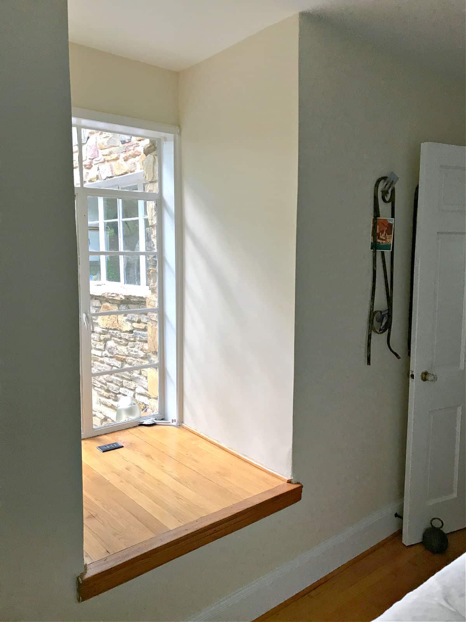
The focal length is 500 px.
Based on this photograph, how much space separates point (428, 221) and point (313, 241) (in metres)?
0.71

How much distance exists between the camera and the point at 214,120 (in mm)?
2615

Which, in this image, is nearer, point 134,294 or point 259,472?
point 259,472

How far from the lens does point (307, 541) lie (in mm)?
2455

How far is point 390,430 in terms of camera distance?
283 cm

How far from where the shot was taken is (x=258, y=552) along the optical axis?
2.24 m

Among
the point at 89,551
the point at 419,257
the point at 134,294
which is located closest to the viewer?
the point at 89,551

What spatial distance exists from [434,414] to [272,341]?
42.6 inches

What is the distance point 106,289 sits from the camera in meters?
3.00

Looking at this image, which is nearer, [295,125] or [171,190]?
[295,125]

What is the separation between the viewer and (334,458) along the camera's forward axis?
8.31ft

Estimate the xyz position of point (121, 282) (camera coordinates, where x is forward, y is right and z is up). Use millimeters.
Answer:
(2986, -658, 171)

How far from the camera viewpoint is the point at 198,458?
260 cm

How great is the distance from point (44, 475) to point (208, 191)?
5.50 ft

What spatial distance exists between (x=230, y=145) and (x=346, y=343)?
1145 millimetres

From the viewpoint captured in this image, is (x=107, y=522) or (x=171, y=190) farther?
(x=171, y=190)

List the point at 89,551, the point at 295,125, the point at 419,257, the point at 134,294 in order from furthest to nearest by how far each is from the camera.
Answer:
the point at 134,294 > the point at 419,257 > the point at 295,125 > the point at 89,551

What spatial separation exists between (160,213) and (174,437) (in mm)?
1305

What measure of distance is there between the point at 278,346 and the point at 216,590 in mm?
1068

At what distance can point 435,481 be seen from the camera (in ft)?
9.32

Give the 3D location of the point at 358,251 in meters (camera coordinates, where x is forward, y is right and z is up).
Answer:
(2.50, 0.62, 0.29)

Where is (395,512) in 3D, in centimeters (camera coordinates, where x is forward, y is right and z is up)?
(290, 93, -115)

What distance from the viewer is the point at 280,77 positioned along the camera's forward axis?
2223mm
